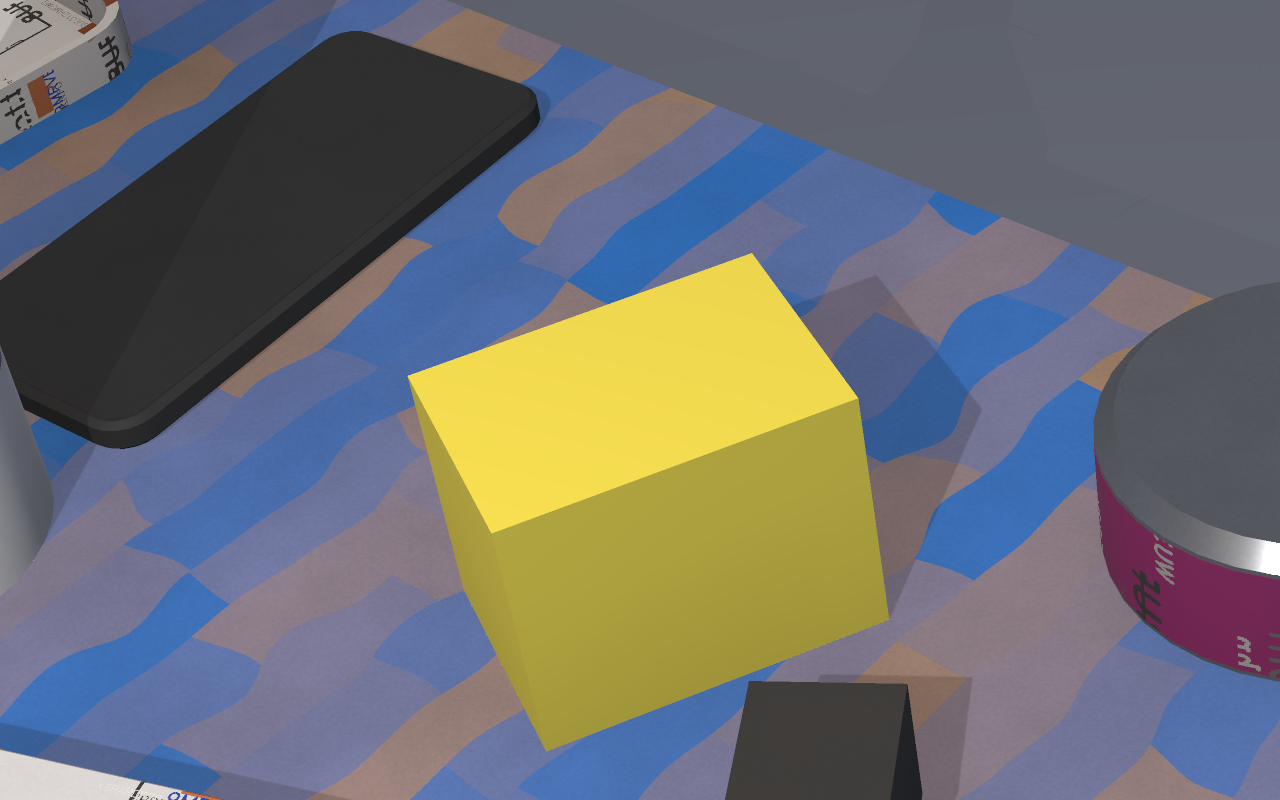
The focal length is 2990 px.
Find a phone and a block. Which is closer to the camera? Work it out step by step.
Phone: at (247, 232), depth ≈ 70.3 cm
Block: at (654, 497), depth ≈ 54.3 cm
Depths: 54.3 < 70.3
Answer: block
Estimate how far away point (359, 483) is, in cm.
63.9
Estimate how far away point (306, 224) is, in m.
0.702
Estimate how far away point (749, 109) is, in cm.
219.5
